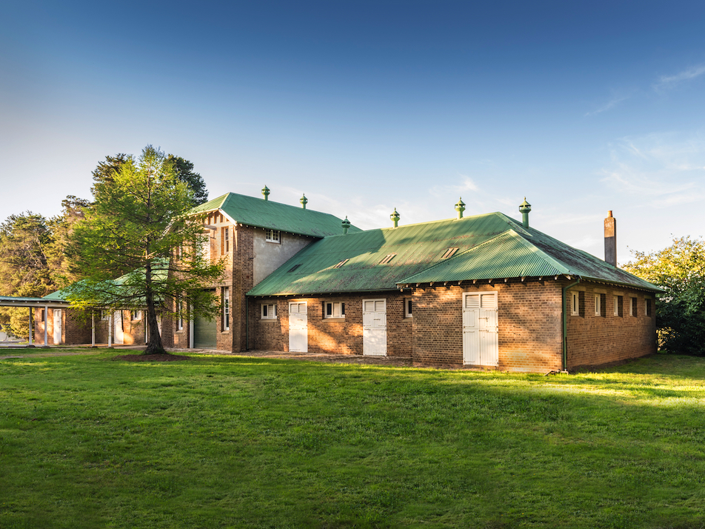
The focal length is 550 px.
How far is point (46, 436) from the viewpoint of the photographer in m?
8.00

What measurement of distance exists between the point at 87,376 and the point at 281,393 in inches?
257

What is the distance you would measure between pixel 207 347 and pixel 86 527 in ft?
76.3

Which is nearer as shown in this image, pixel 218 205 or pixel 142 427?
pixel 142 427

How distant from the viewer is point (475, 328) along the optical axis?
17456 millimetres

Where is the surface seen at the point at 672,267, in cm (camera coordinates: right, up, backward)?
(1623, -13, -2824)

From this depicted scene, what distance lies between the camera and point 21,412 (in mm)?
9431

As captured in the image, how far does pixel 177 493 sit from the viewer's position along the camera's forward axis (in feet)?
19.5

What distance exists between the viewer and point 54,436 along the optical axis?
802 cm

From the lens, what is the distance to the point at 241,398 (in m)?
11.1

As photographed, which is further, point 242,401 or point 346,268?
point 346,268

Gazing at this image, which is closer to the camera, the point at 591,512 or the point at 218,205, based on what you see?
the point at 591,512

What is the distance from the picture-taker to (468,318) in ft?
57.9

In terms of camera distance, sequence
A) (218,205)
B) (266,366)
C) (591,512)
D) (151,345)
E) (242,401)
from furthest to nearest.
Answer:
(218,205) > (151,345) > (266,366) > (242,401) > (591,512)

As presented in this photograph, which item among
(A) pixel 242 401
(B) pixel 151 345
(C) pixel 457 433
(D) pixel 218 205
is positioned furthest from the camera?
(D) pixel 218 205

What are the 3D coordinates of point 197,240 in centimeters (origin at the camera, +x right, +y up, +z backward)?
(-612, 95, -2161)

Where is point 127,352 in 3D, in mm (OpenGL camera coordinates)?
(-9857, -3837, -23888)

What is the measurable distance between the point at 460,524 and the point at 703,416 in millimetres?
6609

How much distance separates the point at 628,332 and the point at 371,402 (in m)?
14.3

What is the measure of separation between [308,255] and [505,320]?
13082 mm

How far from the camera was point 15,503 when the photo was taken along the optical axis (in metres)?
5.49

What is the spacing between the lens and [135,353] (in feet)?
75.8

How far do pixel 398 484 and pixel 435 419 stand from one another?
127 inches
